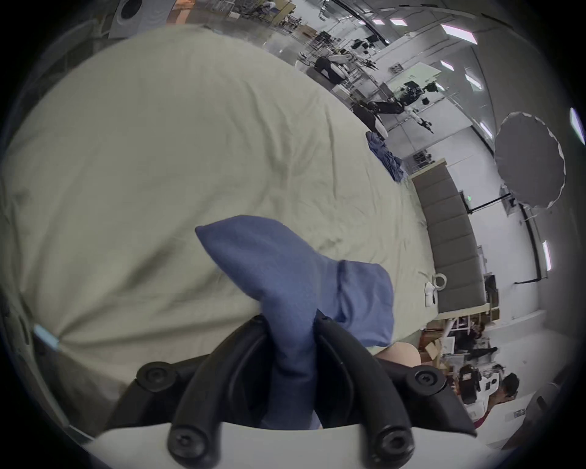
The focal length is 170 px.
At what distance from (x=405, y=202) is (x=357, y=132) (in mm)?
451

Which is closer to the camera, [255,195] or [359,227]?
[255,195]

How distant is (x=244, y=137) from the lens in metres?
0.27

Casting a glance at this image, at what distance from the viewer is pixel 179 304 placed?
15.5 centimetres

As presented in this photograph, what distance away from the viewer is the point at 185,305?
15.8 cm

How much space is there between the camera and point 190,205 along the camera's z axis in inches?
7.53

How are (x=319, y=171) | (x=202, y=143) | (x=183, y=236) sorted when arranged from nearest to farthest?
(x=183, y=236) < (x=202, y=143) < (x=319, y=171)

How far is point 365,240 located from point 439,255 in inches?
39.25

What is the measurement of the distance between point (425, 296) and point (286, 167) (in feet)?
2.86

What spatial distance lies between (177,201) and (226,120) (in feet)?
0.62

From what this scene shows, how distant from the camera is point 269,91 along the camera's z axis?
37.4 cm

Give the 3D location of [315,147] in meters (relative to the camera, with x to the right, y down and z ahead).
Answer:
(0.057, -0.225, 0.403)

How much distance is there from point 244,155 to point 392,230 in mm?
536

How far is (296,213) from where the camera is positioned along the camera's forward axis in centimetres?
29.3

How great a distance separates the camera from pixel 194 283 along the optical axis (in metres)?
0.17

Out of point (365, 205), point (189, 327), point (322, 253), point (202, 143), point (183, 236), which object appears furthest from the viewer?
point (365, 205)

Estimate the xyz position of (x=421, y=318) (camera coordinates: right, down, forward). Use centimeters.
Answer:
(58.2, 37.8, 58.4)

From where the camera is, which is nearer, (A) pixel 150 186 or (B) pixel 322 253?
(A) pixel 150 186

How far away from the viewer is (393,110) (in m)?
1.88

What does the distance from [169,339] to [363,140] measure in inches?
36.61

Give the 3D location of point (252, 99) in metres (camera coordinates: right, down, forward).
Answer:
(-0.095, -0.317, 0.318)

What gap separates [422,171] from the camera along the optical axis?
1166 millimetres

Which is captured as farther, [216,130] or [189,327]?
[216,130]
